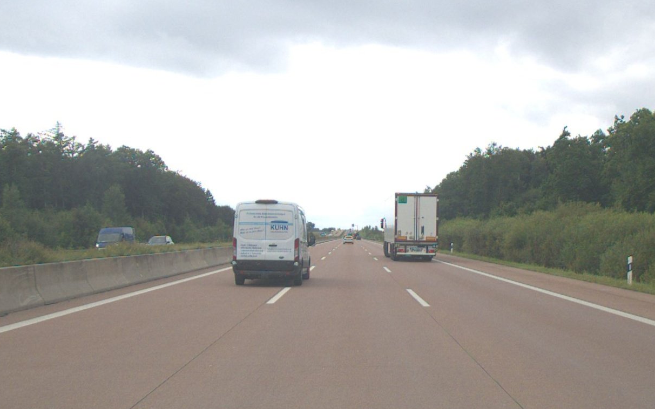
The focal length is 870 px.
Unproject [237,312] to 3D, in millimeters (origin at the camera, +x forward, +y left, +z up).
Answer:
(17028, 1753, -2005)

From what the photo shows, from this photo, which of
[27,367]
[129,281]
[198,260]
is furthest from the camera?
[198,260]

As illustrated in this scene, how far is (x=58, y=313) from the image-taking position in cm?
1654

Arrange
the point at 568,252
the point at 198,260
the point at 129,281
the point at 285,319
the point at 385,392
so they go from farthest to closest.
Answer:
1. the point at 568,252
2. the point at 198,260
3. the point at 129,281
4. the point at 285,319
5. the point at 385,392

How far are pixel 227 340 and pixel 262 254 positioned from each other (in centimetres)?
1100

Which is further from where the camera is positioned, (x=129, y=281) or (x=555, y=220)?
(x=555, y=220)

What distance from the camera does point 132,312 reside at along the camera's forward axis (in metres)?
16.8

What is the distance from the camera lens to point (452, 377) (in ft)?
30.7

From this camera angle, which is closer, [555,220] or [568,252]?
[568,252]

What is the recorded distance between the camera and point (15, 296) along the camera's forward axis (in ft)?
56.4

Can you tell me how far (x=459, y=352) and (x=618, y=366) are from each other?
2091 millimetres

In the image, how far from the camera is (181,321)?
15.4 m

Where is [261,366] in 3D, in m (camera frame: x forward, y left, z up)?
(10.10, 0.77, -1.79)

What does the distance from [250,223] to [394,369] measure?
13.9 metres

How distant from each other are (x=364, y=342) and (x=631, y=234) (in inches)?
1274

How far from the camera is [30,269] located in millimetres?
18146

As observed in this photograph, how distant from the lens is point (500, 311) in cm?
1756

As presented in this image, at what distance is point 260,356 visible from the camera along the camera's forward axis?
10965 millimetres

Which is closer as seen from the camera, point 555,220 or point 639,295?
point 639,295

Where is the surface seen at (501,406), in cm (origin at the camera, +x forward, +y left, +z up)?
(780, -158, -175)

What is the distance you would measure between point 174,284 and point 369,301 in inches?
329

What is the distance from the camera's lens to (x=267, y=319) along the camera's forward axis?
51.7ft

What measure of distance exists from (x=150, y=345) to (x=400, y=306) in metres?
7.78
